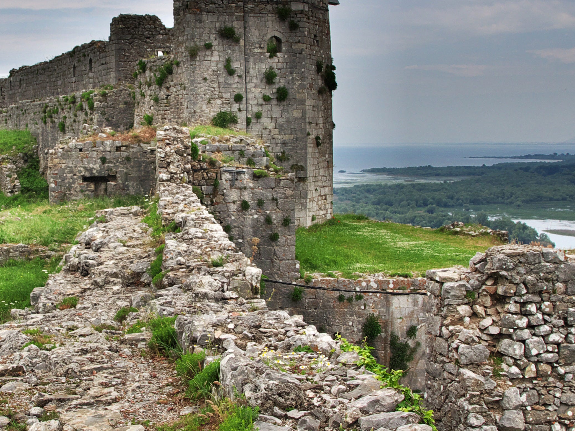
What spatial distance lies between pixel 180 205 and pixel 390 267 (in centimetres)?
743

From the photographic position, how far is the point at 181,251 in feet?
32.7

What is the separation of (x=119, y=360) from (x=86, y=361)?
0.28m

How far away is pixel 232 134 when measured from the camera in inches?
738

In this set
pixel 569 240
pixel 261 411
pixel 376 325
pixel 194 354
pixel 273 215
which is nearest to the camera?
pixel 261 411

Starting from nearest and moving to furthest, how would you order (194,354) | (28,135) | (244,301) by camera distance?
(194,354) → (244,301) → (28,135)

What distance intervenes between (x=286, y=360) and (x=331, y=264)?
12.9 meters

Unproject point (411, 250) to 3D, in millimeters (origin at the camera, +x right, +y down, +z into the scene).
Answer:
(2965, 853, 21416)

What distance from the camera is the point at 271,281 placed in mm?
14259

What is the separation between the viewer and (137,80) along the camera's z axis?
82.5 ft

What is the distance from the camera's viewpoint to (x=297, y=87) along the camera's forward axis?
24.5m

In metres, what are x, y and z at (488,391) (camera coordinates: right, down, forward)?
(1.43, 1.28, 6.48)

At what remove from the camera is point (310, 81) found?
24.8 m

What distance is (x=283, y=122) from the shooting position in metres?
24.5

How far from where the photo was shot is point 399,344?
17646 millimetres

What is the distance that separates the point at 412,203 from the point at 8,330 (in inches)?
2810

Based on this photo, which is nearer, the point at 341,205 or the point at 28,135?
the point at 28,135

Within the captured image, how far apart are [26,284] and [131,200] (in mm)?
4654

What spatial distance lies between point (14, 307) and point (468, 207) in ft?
228

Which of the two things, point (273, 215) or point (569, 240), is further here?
point (569, 240)

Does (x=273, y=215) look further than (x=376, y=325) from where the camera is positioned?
No

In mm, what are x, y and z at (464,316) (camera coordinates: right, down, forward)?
(1294, 754, 6612)

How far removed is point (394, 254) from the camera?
824 inches
